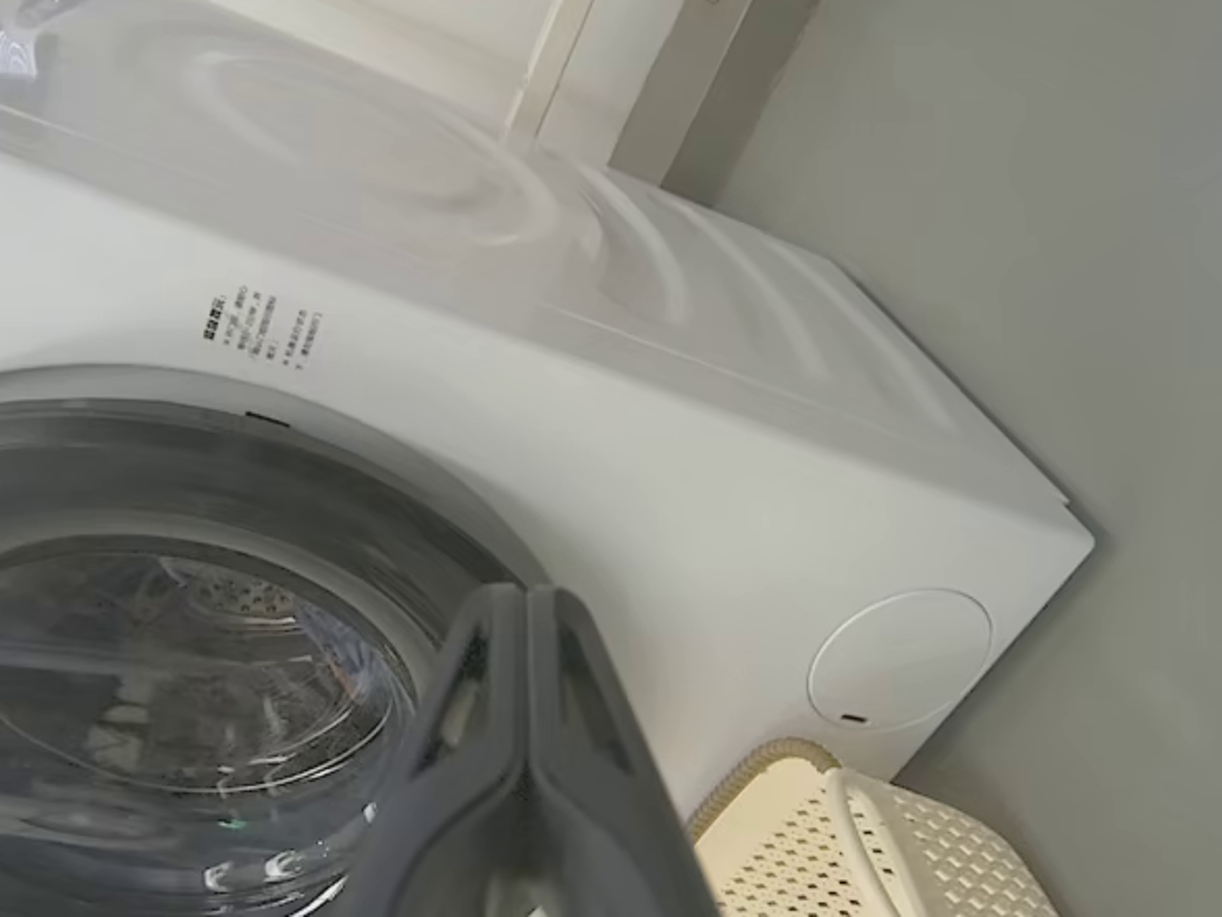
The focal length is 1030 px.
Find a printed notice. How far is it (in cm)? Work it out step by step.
Position in the image: (269, 329)
Edge pixels: (210, 305), (315, 345)
Size in the image = √((315 − 210)² + (345 − 305)²) = 112 px
True size ≈ 4.5 cm
Depth = focal length × true size / size in the image = 1030 × 4.5 / 112 = 41.4 cm
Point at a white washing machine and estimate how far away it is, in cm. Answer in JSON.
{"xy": [28, 354], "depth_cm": 41.9}
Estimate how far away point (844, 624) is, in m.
0.556
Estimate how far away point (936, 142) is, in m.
0.816
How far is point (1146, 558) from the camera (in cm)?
52.7
